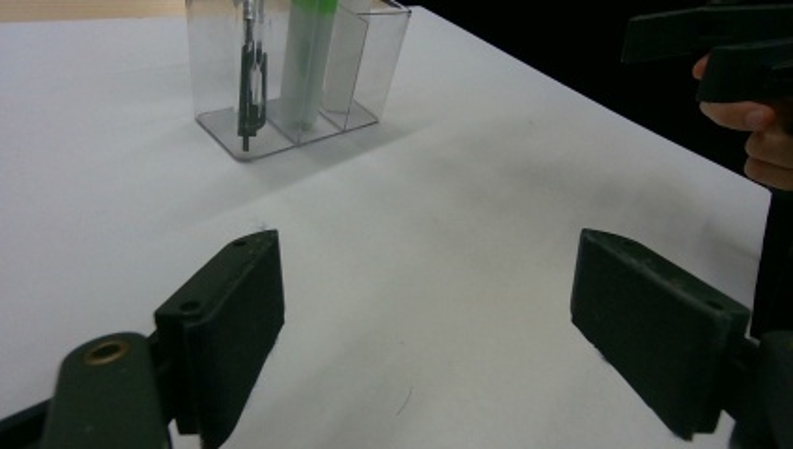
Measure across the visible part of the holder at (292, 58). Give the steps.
Real size ~ 13.3 cm
Opposite edges: (191, 80), (391, 80)
Apparent size = 391 - 191 = 200 px
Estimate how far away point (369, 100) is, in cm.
29.7
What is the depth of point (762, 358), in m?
0.062
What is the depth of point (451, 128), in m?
0.355
